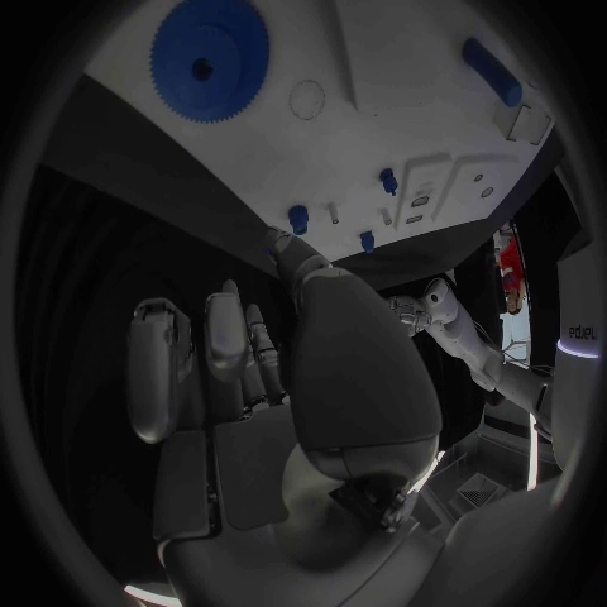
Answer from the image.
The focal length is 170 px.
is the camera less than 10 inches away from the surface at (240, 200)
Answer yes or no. Yes.
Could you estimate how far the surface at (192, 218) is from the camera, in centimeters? 15.6
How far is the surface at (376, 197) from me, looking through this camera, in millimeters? 171
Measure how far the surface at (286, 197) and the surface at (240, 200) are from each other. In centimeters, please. 4.6
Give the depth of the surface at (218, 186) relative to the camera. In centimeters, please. 13.0
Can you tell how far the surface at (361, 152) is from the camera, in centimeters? 11.7
